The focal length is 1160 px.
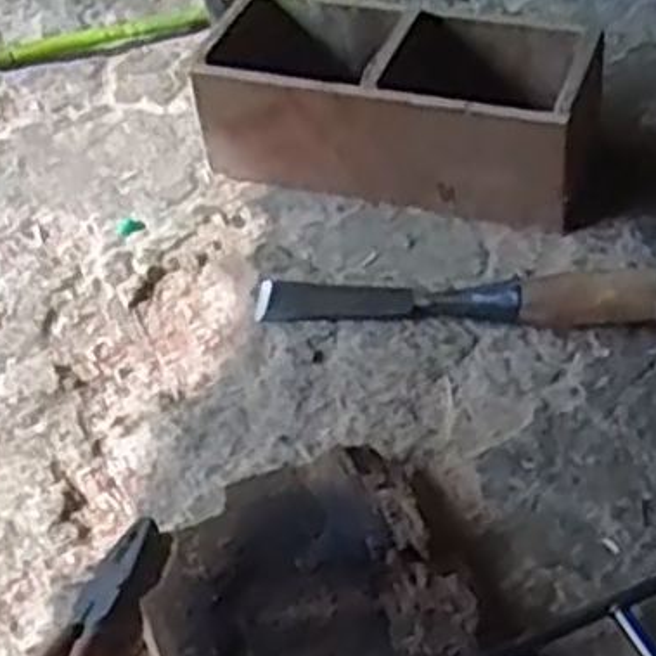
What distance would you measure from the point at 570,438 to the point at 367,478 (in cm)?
13.8

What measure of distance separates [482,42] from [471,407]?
30.9 centimetres

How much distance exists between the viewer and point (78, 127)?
1059mm

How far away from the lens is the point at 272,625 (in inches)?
24.87

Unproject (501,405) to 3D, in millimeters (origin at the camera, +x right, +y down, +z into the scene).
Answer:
(115, 52, 761)

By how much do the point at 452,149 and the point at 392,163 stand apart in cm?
5.5

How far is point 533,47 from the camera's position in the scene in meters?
0.895

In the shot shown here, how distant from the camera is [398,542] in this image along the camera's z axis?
66.1 cm

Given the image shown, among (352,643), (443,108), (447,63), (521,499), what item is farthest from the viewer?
(447,63)

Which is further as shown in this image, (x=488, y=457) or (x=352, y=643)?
(x=488, y=457)

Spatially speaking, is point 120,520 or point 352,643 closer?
point 352,643

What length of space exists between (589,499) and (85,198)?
0.506m

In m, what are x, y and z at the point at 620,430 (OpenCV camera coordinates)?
(0.187, 0.065, 0.732)

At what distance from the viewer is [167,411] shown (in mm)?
801

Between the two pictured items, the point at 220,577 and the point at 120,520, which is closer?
the point at 220,577

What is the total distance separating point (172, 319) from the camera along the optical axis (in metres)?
0.883

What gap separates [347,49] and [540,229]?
9.07 inches

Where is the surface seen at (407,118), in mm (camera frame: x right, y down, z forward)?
(58, -152, 854)

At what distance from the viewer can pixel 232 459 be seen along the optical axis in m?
0.759

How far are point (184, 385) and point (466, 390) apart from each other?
0.656ft

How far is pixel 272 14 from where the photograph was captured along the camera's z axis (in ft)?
3.170

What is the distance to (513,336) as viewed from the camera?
2.629ft

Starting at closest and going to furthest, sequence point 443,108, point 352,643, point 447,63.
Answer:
point 352,643, point 443,108, point 447,63
